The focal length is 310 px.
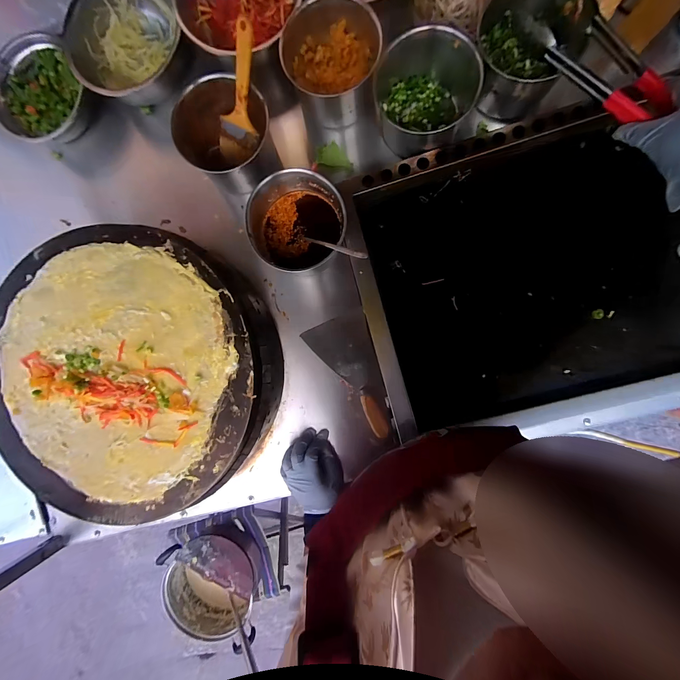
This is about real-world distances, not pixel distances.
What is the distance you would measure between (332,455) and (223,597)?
2.831 ft

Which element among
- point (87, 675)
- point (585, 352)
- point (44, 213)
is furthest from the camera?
point (87, 675)

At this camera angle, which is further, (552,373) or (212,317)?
(552,373)

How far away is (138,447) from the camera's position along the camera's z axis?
459mm

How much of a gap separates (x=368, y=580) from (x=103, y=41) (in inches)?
33.77

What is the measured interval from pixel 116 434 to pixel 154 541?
1.688 m

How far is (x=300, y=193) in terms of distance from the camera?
1.613 ft

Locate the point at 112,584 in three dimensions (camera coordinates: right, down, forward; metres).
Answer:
(-1.243, 1.337, 1.667)

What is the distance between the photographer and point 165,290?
43.5cm

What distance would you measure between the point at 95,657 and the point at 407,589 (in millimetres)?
2565

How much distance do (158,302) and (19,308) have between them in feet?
0.747

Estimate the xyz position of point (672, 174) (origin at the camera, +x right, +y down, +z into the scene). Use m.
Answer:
(0.356, -0.177, 0.327)

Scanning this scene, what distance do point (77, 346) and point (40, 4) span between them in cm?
59.7

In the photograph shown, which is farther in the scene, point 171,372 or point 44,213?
point 44,213

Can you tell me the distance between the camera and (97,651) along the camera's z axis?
1671 millimetres

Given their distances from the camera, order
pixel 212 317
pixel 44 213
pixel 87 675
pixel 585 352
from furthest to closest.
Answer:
1. pixel 87 675
2. pixel 44 213
3. pixel 585 352
4. pixel 212 317

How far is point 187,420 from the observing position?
1.457 feet

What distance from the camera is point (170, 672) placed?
60.78 inches

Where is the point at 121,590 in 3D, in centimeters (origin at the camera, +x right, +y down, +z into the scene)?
(-118.5, 135.4, 165.1)

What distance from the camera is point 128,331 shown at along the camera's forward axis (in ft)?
1.481

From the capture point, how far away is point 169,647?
1621 mm

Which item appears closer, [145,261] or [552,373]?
[145,261]

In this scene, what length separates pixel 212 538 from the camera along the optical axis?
0.844 metres
